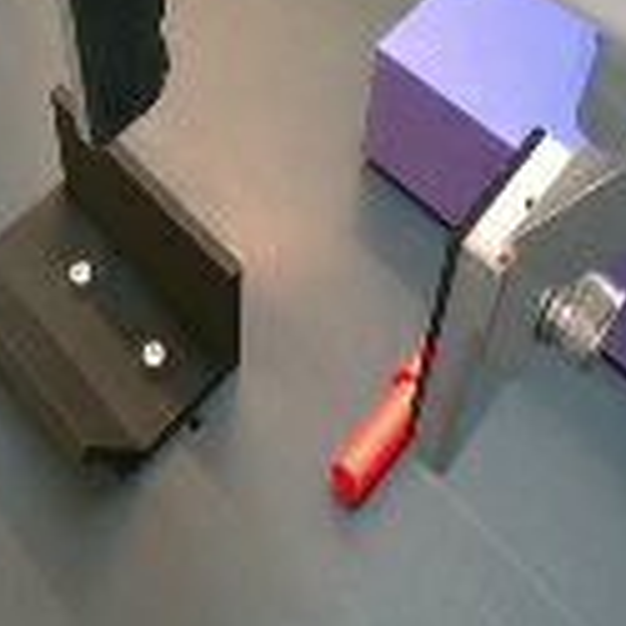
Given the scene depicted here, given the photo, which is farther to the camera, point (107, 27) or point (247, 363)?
point (247, 363)

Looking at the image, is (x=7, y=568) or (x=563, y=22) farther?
(x=563, y=22)

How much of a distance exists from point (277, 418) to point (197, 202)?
0.105 meters

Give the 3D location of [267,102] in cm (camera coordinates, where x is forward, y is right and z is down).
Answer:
(44.0, -2.6, -8.7)

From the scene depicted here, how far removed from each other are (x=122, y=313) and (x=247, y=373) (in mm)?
61

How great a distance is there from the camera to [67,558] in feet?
0.977

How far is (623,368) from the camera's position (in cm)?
37.2

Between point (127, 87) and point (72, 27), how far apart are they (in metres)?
0.019

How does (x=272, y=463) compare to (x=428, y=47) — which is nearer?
(x=272, y=463)

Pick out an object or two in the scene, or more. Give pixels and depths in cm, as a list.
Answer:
- lavender board (478, 92): 37.3 cm
- fixture (87, 318): 34.8 cm
- red peg (388, 418): 32.6 cm

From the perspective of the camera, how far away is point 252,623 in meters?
0.294

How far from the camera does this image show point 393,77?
0.385m

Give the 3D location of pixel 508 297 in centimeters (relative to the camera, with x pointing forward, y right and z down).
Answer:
(10.9, 2.6, -0.1)

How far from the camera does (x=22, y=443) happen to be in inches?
12.63

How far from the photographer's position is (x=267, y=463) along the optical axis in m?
0.329

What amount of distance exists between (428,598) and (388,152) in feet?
0.580

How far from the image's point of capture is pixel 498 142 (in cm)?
36.2

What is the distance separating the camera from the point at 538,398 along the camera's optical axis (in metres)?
0.359
